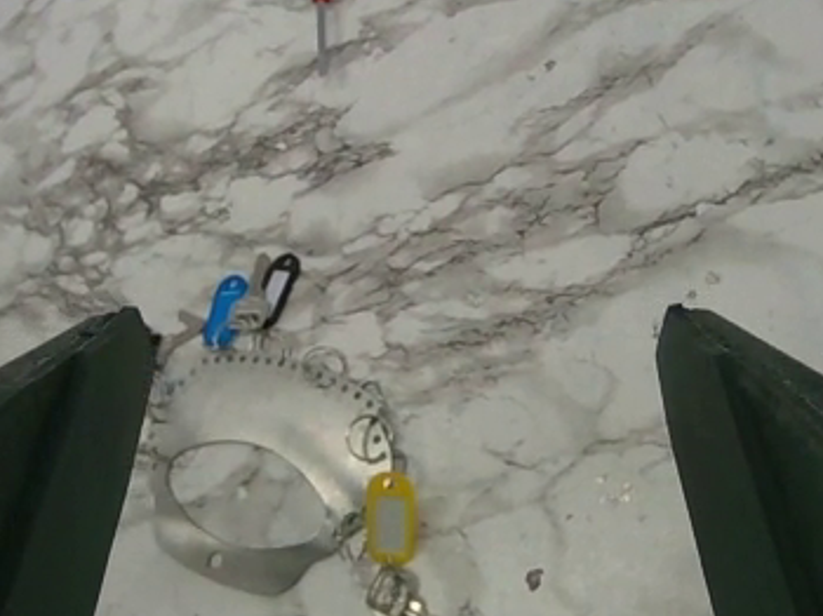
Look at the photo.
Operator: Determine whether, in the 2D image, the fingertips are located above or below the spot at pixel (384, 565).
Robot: above
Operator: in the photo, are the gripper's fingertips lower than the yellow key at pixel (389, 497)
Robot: no
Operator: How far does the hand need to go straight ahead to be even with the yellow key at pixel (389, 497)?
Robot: 9.3 centimeters
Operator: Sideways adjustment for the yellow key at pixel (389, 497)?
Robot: 1.5 centimeters to the left
